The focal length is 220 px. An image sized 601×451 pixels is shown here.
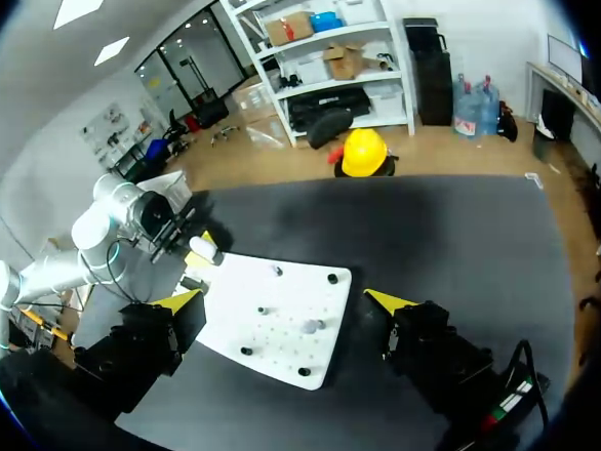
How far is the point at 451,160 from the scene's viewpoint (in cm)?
126.7

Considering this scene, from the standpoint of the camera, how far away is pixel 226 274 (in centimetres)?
33.8

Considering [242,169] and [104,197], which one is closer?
[104,197]

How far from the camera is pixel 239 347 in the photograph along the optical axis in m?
0.249

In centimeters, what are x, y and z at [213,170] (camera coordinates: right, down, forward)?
(-102.3, -64.8, 237.5)

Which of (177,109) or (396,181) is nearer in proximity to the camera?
(396,181)

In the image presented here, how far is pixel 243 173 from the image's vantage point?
6.790 ft

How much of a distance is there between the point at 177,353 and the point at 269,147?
229.3 centimetres

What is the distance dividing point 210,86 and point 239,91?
2.594 m

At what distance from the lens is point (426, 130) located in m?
1.558

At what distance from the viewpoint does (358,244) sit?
0.302 metres

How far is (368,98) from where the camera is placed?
64.44 inches

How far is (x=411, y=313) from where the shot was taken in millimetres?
71

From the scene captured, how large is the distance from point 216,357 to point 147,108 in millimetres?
4857

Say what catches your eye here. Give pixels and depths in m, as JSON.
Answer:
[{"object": "board", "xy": [282, 318], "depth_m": 0.261}]

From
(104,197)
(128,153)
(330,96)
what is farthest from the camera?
(128,153)

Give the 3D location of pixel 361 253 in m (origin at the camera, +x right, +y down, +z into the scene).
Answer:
(0.084, 0.039, 0.291)

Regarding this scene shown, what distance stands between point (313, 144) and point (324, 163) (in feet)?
2.411
